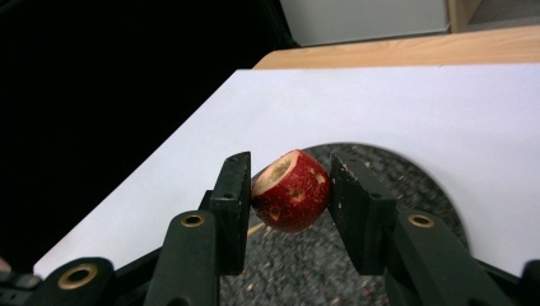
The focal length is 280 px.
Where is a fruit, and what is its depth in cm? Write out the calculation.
Pixel: (291, 185)
Endpoints: (263, 221), (320, 165)
Apparent size = √((320 - 263)² + (221 - 165)²) = 80 px
Physical size ≈ 2.6 cm
Depth = focal length × physical size / apparent size = 280 × 2.6 / 80 = 9.1 cm
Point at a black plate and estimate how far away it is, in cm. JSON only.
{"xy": [301, 272], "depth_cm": 21.5}
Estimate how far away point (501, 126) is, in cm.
22.3
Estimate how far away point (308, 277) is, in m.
0.210
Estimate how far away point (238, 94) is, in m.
0.519
